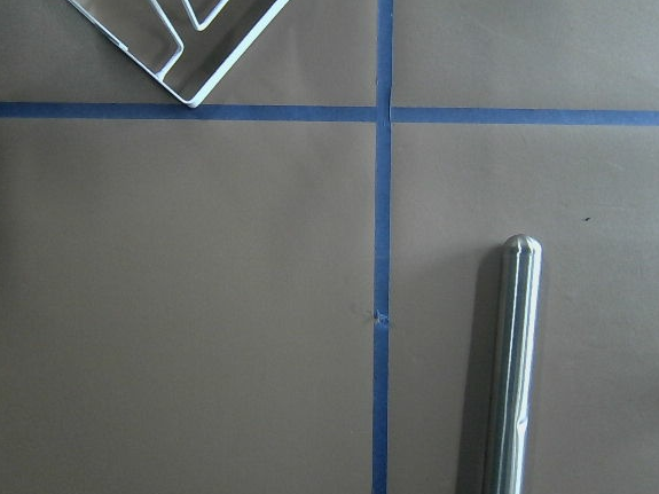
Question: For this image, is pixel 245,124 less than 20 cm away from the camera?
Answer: no

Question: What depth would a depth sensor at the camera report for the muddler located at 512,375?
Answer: ~33.9 cm

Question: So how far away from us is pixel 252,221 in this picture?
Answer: ~34.2 cm

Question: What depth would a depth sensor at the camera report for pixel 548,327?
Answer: ~35.5 cm

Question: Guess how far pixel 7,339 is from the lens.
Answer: ~33.9 cm

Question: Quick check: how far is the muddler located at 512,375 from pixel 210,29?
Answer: ~28.9 cm

